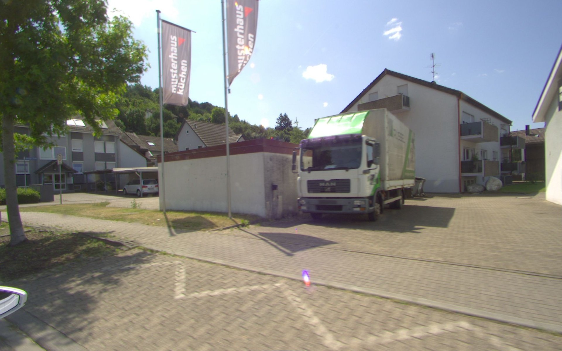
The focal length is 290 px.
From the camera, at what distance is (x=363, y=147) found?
806cm

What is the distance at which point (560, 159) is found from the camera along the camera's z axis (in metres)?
12.4

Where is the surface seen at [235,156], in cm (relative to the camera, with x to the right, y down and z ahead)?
(-158, -80, 991)

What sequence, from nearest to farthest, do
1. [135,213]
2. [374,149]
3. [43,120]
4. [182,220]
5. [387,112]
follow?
[43,120] → [374,149] → [182,220] → [387,112] → [135,213]

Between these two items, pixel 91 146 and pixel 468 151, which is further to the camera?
pixel 91 146

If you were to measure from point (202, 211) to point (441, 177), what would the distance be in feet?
65.4

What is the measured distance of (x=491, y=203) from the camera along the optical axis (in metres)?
14.7

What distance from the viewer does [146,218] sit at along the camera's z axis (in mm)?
9201

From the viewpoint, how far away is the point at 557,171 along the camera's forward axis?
42.3ft

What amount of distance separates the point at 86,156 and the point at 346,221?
38.4 m

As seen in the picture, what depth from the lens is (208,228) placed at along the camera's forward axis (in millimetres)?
7474

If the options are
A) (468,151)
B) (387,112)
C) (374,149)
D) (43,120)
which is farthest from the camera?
(468,151)

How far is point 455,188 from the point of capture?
2222 centimetres

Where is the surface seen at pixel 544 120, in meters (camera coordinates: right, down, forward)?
(13.56, -3.01, 14.82)

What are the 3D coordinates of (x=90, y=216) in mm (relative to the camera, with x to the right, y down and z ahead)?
(-6898, 1218, 10397)

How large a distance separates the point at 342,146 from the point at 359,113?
1605 millimetres

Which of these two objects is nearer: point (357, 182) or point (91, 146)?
point (357, 182)

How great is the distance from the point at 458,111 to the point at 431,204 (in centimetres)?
1101

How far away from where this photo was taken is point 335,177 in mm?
8321

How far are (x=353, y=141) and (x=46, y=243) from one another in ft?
25.2

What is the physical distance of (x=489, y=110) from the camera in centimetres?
2842

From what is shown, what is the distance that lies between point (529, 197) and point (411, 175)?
988 cm
